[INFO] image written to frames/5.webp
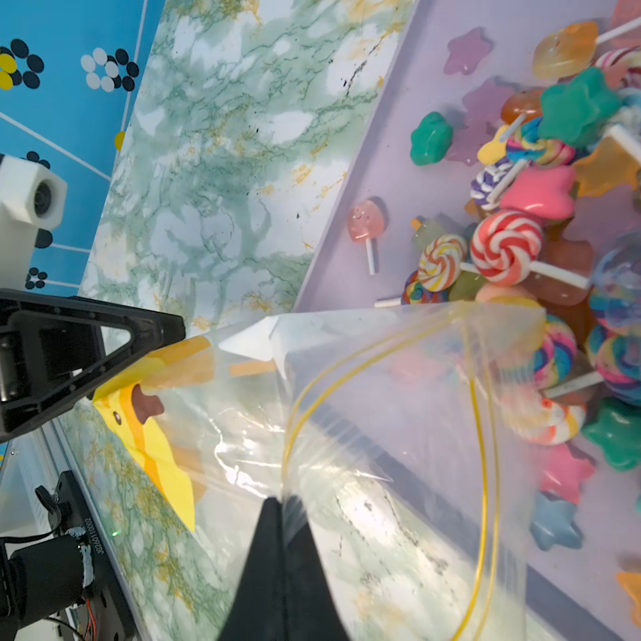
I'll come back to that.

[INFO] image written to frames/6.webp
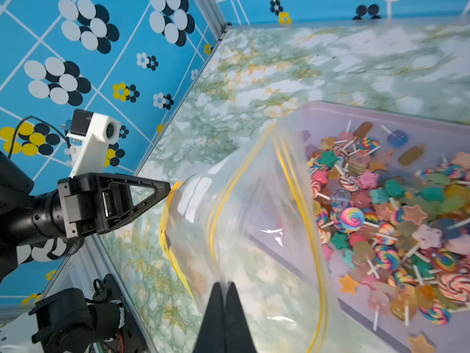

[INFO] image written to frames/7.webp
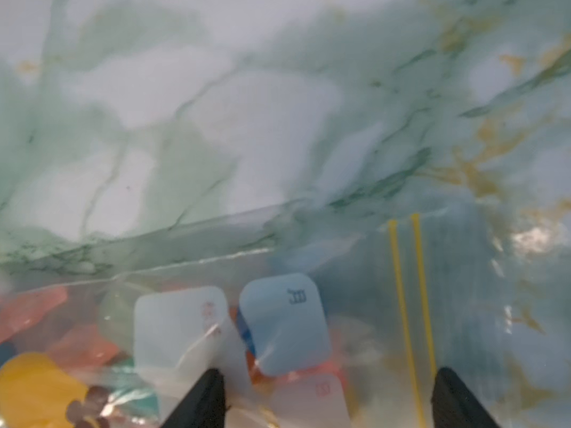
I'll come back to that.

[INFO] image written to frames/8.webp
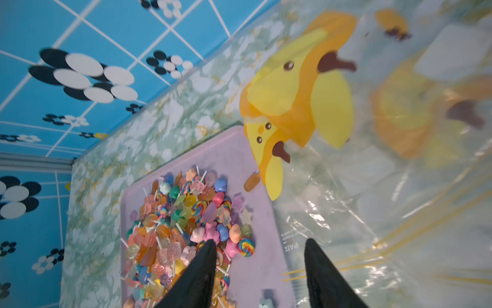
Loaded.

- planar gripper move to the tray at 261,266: right 1cm, down 15cm
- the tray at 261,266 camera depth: 23cm
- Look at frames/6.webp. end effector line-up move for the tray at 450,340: right 24cm, down 15cm
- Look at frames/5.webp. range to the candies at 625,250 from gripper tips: 13cm
